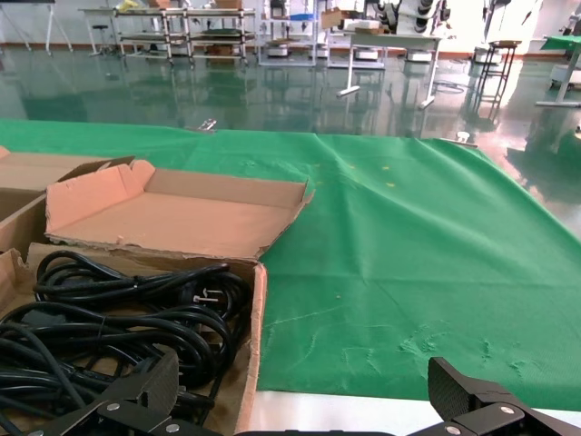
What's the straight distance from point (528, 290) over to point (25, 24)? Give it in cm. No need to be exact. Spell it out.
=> Six hundred forty-eight centimetres
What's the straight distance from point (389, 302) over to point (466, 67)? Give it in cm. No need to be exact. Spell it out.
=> Four hundred sixty-nine centimetres
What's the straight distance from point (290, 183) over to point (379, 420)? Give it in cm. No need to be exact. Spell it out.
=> Thirty-two centimetres
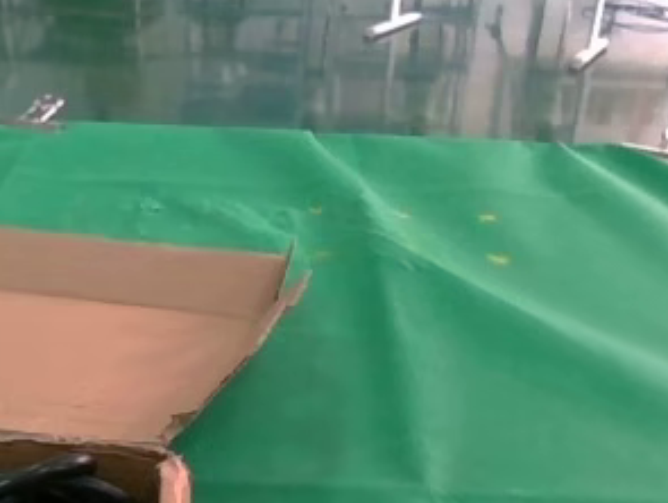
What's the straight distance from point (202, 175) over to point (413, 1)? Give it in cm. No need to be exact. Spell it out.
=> Three hundred forty-six centimetres
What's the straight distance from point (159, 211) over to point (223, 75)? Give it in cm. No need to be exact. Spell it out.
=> Two hundred sixty-three centimetres
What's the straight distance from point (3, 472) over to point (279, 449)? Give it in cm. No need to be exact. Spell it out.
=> Twelve centimetres
